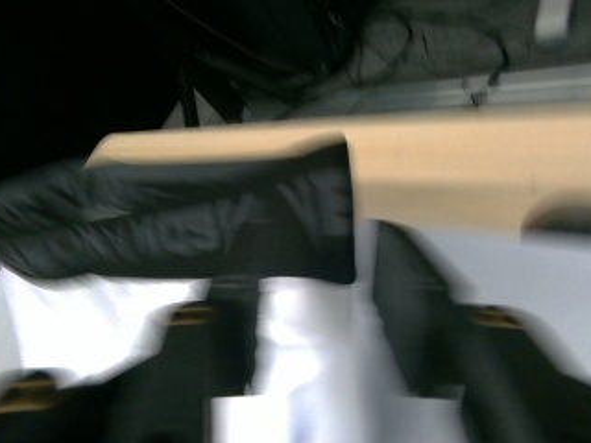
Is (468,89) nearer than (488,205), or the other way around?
(488,205)

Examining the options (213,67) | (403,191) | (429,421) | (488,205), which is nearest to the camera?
(429,421)

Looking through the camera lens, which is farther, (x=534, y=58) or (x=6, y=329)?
(x=534, y=58)

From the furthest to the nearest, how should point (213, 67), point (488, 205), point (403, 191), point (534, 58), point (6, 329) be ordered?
point (213, 67) > point (534, 58) > point (6, 329) > point (403, 191) > point (488, 205)

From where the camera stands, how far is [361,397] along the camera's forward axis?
20.3 centimetres

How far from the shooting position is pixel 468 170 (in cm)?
26.1

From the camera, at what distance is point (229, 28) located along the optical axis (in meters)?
1.297

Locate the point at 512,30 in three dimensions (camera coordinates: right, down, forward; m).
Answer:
(0.605, -0.535, 1.141)

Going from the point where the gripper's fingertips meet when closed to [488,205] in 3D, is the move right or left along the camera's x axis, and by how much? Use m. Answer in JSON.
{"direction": "right", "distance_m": 0.111}

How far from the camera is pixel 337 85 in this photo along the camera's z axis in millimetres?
1414

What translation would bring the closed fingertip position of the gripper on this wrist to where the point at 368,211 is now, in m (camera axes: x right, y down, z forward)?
(0.047, -0.014, 0.170)

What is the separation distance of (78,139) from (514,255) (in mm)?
1076

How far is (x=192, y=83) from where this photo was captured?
135.9 centimetres

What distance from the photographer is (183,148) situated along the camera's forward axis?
0.441 metres

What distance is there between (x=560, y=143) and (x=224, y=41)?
1.292 meters

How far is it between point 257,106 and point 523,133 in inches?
54.63

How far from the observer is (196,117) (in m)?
1.385

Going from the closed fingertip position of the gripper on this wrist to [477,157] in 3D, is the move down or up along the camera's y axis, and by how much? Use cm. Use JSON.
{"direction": "up", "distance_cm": 4.7}

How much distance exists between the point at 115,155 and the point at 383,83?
1015 millimetres

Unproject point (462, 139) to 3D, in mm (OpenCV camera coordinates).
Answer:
(112, -55, 274)

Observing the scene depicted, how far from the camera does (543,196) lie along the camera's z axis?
0.231m

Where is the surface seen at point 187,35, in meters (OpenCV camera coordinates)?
(-0.360, -0.618, 1.315)

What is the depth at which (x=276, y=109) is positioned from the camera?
1516 mm

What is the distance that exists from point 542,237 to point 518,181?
38 mm

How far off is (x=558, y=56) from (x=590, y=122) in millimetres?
1013

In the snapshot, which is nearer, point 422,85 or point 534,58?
point 534,58

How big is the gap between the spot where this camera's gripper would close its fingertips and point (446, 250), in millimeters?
135
